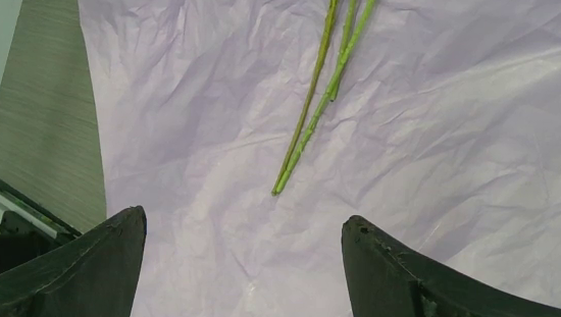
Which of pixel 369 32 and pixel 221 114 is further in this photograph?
pixel 221 114

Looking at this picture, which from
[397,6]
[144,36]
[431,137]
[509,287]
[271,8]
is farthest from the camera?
[144,36]

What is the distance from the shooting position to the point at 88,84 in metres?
0.572

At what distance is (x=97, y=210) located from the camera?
0.534 meters

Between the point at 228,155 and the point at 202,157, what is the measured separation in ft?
0.110

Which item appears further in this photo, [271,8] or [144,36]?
[144,36]

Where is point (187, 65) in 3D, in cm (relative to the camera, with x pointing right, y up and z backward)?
(-10.4, 10.2, -48.2)

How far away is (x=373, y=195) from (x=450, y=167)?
0.062 m

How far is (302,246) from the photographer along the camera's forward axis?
1.264 feet

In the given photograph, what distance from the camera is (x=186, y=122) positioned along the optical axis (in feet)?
1.545

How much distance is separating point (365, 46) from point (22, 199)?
541mm

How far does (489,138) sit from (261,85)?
0.206 metres

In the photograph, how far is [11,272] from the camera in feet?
0.275

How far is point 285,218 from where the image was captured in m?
0.397

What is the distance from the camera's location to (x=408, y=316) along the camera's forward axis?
0.087 m

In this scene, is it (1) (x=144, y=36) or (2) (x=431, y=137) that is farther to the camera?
(1) (x=144, y=36)

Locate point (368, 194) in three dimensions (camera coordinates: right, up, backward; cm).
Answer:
(7.0, -2.9, -35.9)

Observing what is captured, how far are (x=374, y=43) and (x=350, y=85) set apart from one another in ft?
0.127

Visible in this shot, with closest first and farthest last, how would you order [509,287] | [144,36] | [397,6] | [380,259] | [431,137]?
[380,259]
[509,287]
[431,137]
[397,6]
[144,36]

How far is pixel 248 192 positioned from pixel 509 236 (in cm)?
22.0

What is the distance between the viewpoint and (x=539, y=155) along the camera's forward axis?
29.1 cm

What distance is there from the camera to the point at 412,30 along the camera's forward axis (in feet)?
1.166

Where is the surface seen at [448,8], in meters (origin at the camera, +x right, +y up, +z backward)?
(0.126, 0.113, -0.343)
